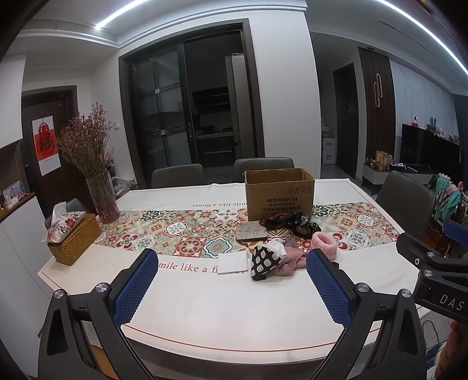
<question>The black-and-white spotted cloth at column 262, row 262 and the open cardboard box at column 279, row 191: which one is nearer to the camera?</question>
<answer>The black-and-white spotted cloth sits closer.</answer>
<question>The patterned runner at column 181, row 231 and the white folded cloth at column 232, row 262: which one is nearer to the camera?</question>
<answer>The white folded cloth sits closer.</answer>
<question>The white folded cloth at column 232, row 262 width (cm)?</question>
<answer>That'd be about 8.0 cm.</answer>
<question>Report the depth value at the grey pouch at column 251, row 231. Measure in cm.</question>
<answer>Roughly 56.5 cm.</answer>
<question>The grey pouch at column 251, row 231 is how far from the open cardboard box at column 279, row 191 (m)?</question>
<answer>Best guess: 0.154 m.</answer>
